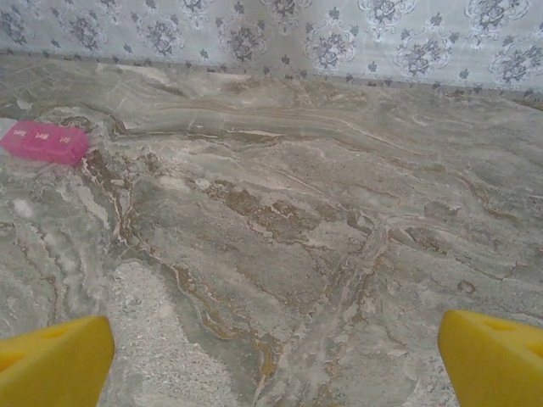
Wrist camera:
[request] What is the depth value of point <237, 142>?
[reply] Depth: 15.2 inches.
[request] Which is farther away in this picture, point <120, 242> or point <274, 125>?
[reply] That's point <274, 125>.
[request] Quick one: depth of point <221, 253>?
[reply] 12.1 inches from the camera.
[request] Estimate the camera's range to point <148, 226>.
[reply] Roughly 12.8 inches.
[request] distance from point <221, 253> to point <464, 78>?
[reply] That's roughly 15.1 inches.
[request] camera to point <54, 123> distance pls
[reply] Point <54, 123> sits about 16.3 inches away.
[request] Judging from the image, how far is point <237, 142> from point <148, 226>?
[reply] Roughly 5.5 inches.
[request] Point <120, 242> from point <274, 125>, distance?
[reply] They're about 8.4 inches apart.
